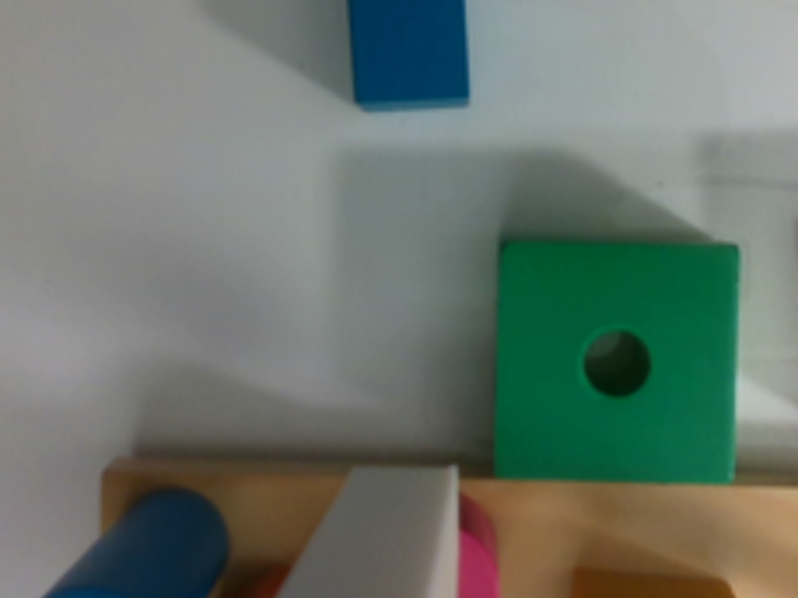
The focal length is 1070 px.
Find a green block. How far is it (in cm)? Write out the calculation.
Location: (666, 424)
Opposite edges: (497, 359), (732, 365)
Span in pixels = sqrt((732 - 497)^2 + (365 - 359)^2) = 235 px
Physical span ≈ 5.8 cm
Depth = focal length * physical span / span in pixels = 1070 * 5.8 / 235 = 26.4 cm
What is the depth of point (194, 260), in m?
0.292
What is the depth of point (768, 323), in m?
0.296
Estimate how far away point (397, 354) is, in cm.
29.4
